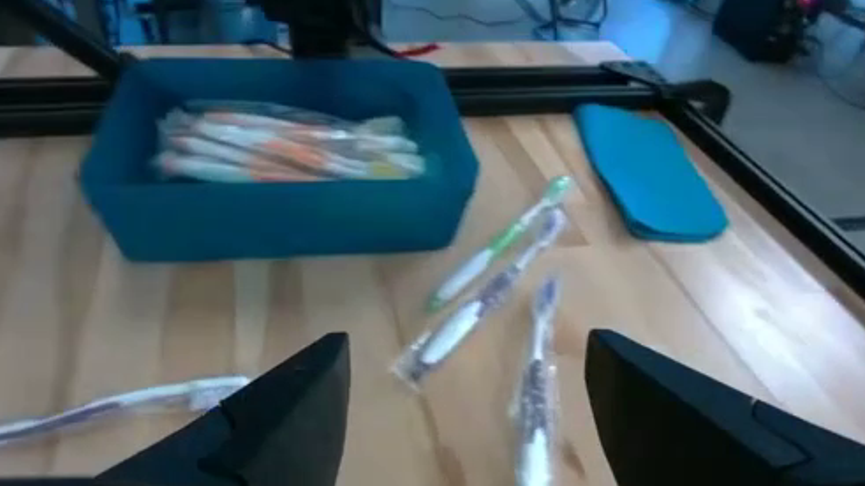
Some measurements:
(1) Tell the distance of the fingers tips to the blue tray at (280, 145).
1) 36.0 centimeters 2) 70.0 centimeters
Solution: 1
